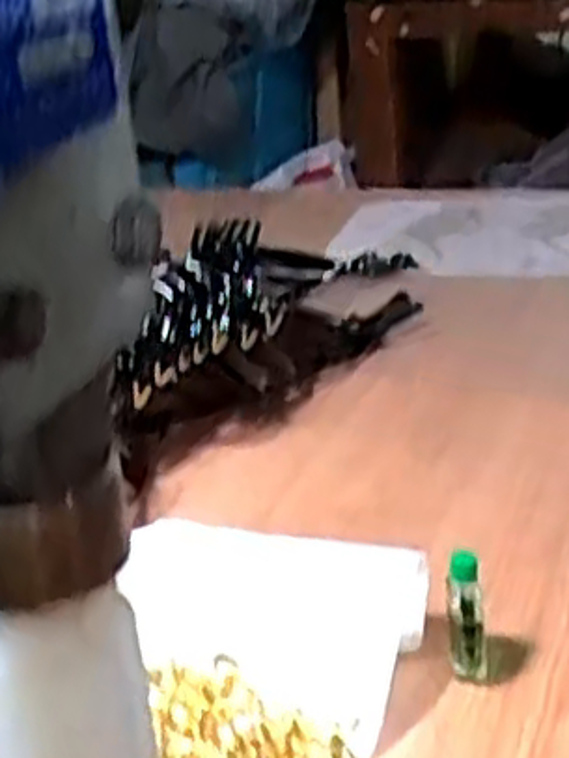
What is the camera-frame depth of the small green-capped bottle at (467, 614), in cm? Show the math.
Edges: (460, 547), (471, 682)
Real span across the line of sight ~ 5.4 cm
Span in pixels = sqrt((471 - 460)**2 + (682 - 547)**2) = 135 px
Focal length ~ 1170 px
Depth = focal length * real span / span in pixels = 1170 * 5.4 / 135 = 46.8 cm
